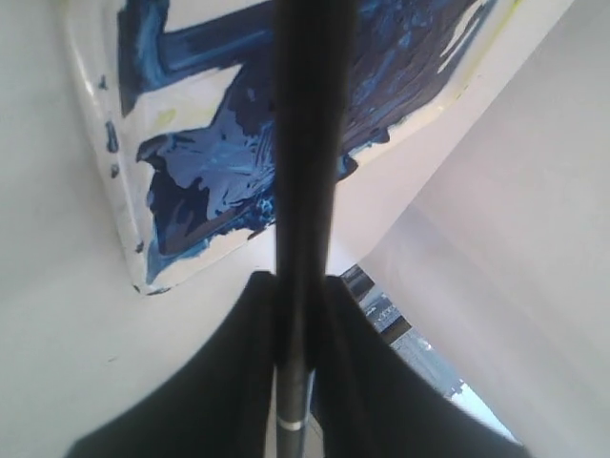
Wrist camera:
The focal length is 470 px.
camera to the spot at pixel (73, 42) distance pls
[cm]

approximately 11.1 cm

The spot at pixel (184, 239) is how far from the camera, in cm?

approximately 21.4 cm

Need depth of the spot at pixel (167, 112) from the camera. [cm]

approximately 14.7 cm

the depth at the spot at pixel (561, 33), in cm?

approximately 46.6 cm

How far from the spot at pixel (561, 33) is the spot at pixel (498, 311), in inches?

approximately 14.4 in

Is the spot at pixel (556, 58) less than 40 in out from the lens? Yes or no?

yes

